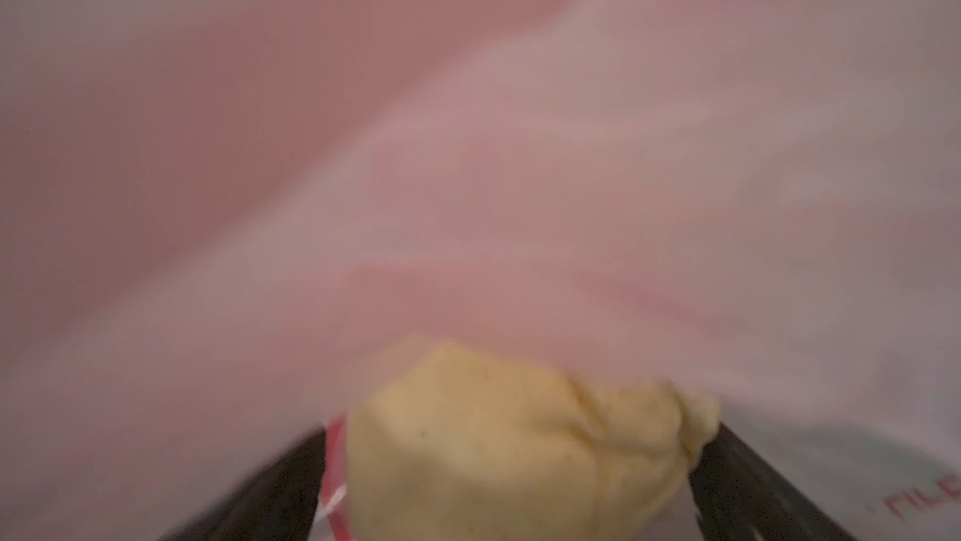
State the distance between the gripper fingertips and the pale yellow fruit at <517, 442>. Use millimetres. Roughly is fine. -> Roughly 26 millimeters.
